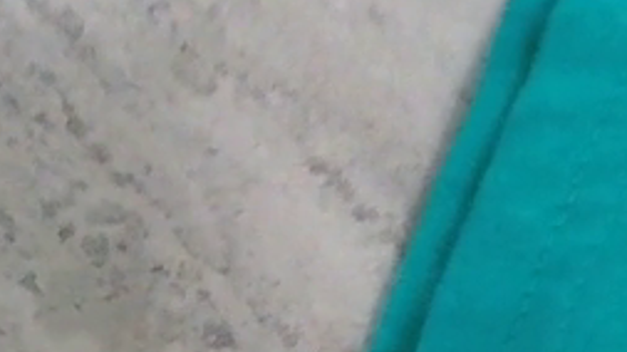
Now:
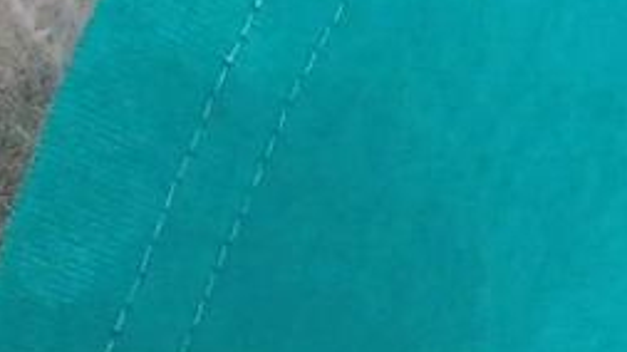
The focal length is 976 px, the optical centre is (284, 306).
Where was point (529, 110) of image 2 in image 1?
out of view
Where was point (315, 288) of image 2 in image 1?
out of view
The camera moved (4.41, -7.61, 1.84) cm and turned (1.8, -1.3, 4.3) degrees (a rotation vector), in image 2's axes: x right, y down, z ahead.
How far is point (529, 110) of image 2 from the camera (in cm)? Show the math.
Match in image 1: out of view, so can't triangulate
Depth by eye ≈ 9.2 cm
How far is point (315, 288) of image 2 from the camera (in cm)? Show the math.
Match in image 1: out of view, so can't triangulate
Depth by eye ≈ 8.9 cm
